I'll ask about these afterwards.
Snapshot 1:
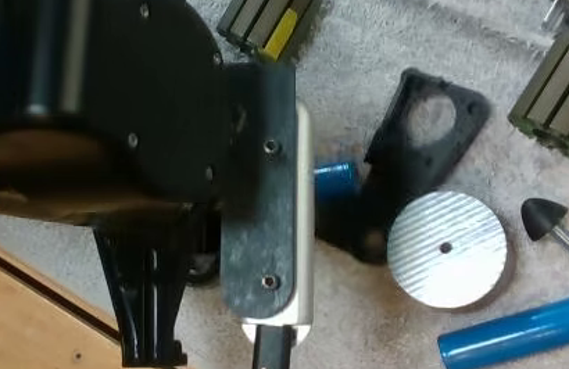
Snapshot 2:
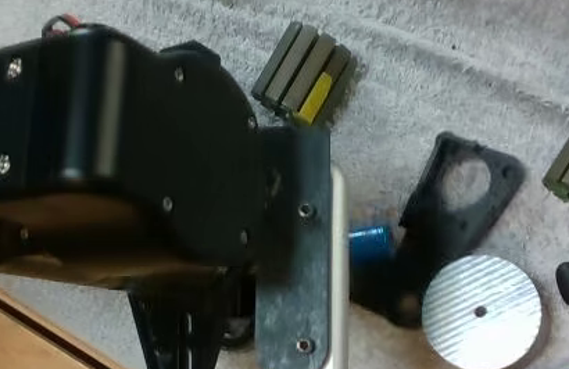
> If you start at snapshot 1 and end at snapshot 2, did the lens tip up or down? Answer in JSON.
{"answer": "up"}
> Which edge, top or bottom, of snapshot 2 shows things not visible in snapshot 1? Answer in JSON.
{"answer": "top"}
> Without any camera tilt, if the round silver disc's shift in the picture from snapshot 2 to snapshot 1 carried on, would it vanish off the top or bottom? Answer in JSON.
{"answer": "top"}
